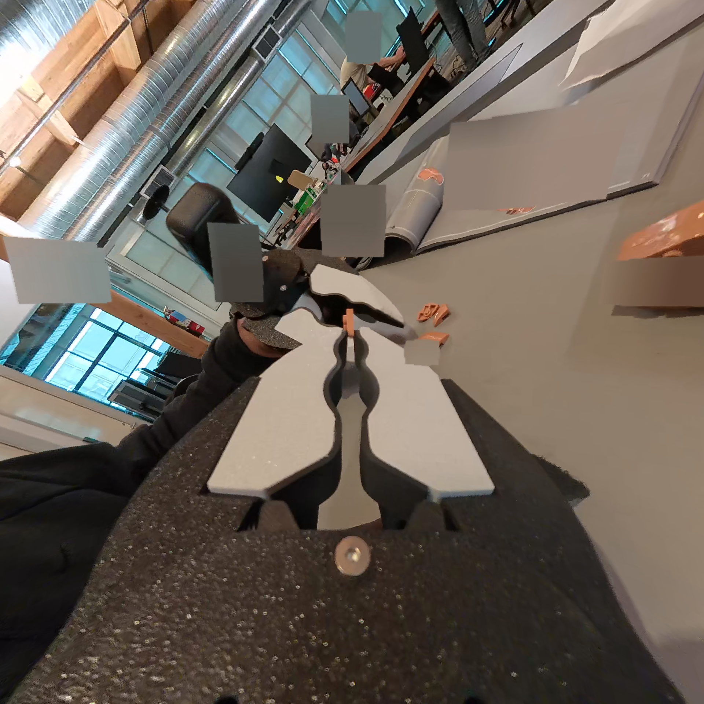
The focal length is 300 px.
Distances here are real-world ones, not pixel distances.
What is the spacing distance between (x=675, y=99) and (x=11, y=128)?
17.110ft

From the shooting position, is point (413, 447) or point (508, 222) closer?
point (413, 447)

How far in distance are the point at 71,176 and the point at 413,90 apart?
13.200ft

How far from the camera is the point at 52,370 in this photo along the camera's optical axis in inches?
175.29

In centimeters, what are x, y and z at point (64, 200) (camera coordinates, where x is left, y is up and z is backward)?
(342.1, 181.0, -351.7)

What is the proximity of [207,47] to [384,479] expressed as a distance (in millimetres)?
6086

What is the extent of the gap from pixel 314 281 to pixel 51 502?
0.984 ft

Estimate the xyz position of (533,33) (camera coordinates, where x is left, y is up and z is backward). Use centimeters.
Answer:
(-24.7, 43.3, -40.2)

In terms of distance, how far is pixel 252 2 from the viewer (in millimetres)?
4349

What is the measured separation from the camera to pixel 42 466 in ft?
0.973

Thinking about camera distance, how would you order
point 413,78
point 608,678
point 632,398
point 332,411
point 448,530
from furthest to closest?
point 413,78 → point 632,398 → point 332,411 → point 448,530 → point 608,678

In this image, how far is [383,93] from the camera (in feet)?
15.155

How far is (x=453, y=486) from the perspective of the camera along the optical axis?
6.5 centimetres

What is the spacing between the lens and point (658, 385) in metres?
0.110

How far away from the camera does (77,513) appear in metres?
0.260

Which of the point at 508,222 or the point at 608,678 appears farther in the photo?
the point at 508,222

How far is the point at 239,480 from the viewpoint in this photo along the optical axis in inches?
2.55
